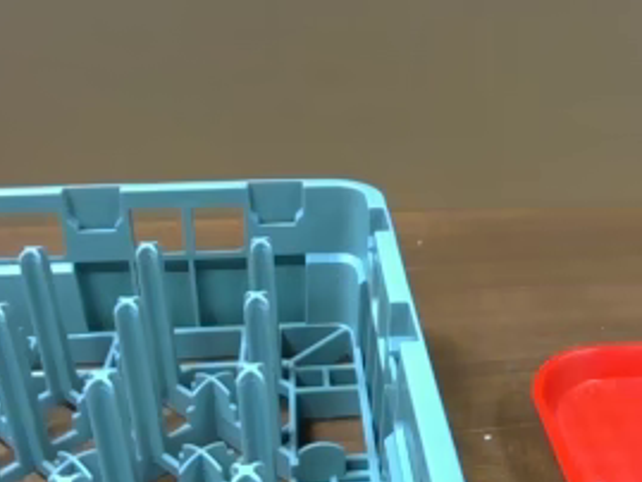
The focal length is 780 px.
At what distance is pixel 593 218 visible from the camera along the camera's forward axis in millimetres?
608

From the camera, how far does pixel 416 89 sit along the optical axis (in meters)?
0.585

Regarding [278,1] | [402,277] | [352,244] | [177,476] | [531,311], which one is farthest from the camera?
[278,1]

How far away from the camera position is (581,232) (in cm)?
58.6

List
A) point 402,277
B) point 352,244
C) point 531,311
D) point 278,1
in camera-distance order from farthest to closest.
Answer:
point 278,1
point 531,311
point 352,244
point 402,277

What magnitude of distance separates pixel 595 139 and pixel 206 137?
30.3cm

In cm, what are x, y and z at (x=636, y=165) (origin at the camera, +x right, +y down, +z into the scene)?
(25.7, -6.1, 61.7)

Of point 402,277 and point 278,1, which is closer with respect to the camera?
point 402,277

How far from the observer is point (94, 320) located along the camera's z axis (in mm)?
426

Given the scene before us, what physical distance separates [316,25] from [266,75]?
51mm

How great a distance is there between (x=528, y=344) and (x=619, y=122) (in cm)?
24.6

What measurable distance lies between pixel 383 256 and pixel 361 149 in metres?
0.288

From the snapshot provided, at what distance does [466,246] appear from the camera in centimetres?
56.5

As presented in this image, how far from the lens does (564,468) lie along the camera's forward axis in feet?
1.125

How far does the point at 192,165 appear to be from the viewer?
0.604 meters

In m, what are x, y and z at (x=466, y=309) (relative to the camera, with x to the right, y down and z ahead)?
(0.093, 0.043, 0.486)

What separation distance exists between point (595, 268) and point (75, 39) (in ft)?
1.299

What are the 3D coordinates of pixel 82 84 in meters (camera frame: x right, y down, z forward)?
(-0.168, -0.110, 0.576)

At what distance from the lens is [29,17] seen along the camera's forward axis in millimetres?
555

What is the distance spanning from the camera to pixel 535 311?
0.481 meters

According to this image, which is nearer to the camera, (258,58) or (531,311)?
(531,311)

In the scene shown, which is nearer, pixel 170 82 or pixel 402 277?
pixel 402 277

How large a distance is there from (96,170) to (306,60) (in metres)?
0.179
